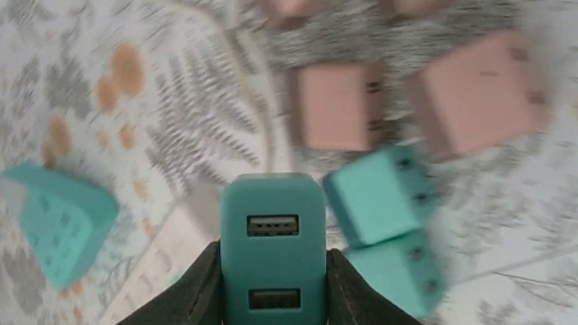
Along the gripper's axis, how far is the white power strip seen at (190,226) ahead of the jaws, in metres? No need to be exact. Roughly 0.11 metres ahead of the tips.
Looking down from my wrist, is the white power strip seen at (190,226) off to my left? yep
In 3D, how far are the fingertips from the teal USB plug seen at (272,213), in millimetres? 33 millimetres.
